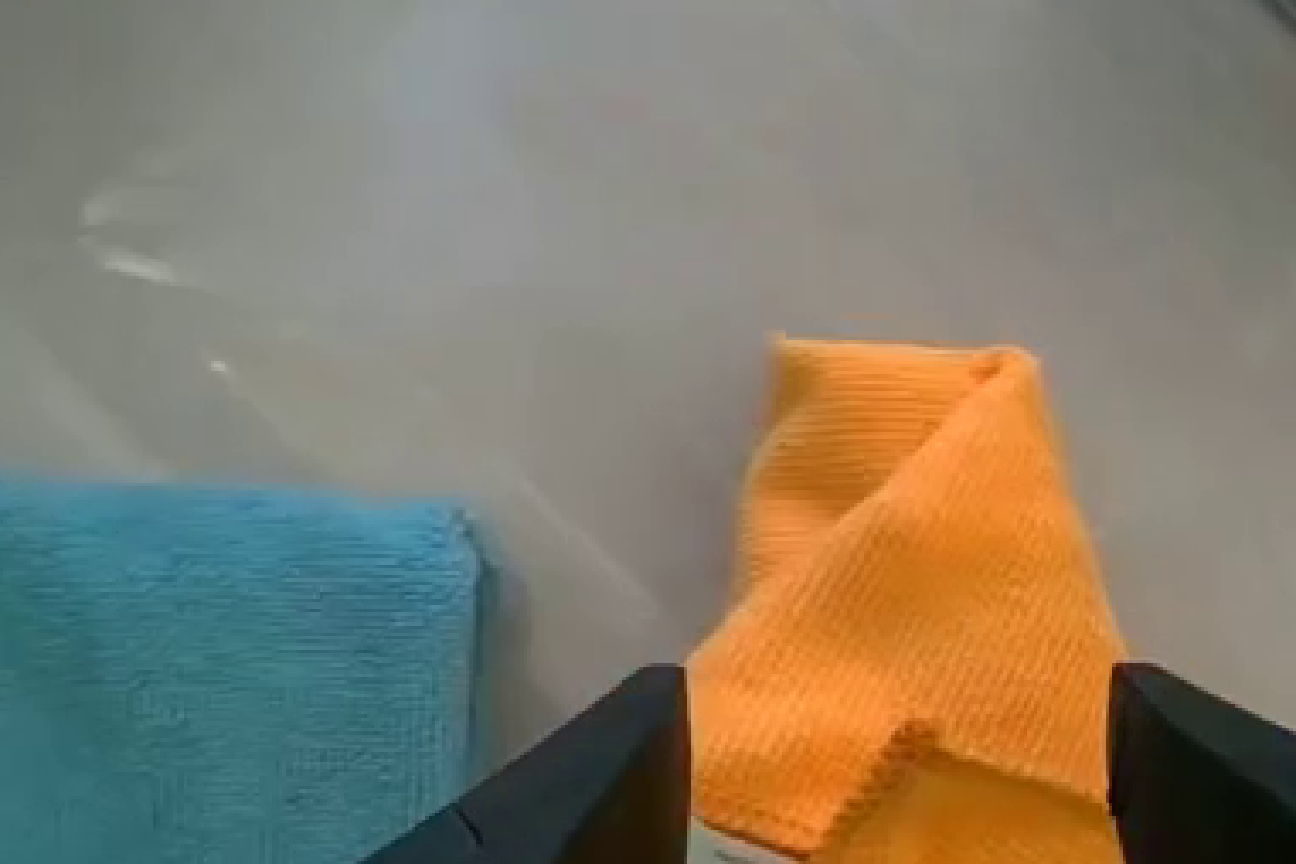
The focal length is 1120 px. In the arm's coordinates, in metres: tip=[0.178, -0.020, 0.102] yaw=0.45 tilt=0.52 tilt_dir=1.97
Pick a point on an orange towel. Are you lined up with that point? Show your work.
Orange towel: pixel (913, 722)
Going straight down, the gripper lands at: (869, 713)
Offset right in the image ≈ 0.006 m
Offset up in the image ≈ -0.001 m
Image right, in the arm's axes = (cos(yaw), sin(yaw)) = (cos(0.45), sin(0.45)) = (0.900, 0.435)
Image up, in the arm's axes = (-sin(yaw), cos(yaw)) = (-0.435, 0.900)
Move = offset right · image right + offset up · image up = 0.006 · (0.900, 0.435) + (-0.001) · (-0.435, 0.900) = (0.006, 0.002) m
New position = tip + move = (0.178, -0.020) + (0.006, 0.002) = (0.184, -0.018) m
Length of the move = √(0.006² + 0.002²) = 0.006 m
Lined up (within 0.02 m)? 0.006 < 0.02, so yes
